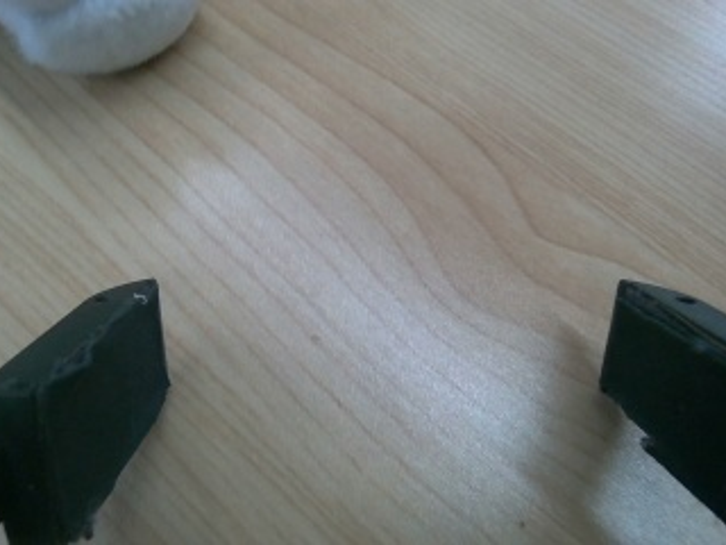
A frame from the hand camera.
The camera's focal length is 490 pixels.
Query: So how far away from us is the toy in this picture? Roughly is fine. Don't use digits.
Result: eleven centimetres
Query: Tell me the distance between the camera and point (x=182, y=66). Roughly is fine. Don't use digits.
Result: fourteen centimetres
